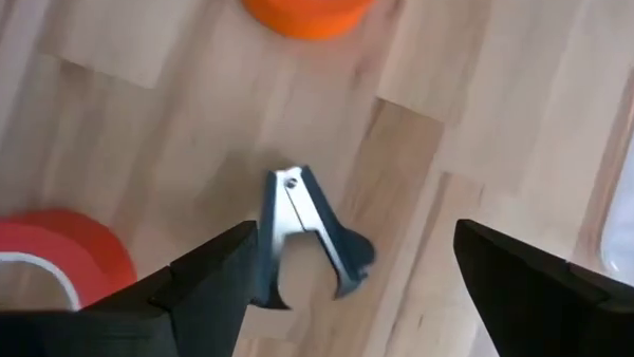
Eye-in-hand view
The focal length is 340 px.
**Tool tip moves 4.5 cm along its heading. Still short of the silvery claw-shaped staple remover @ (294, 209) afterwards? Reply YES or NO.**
NO.

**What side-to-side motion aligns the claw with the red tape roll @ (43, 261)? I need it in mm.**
Left 104 mm.

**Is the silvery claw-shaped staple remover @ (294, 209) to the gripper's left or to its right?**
Left.

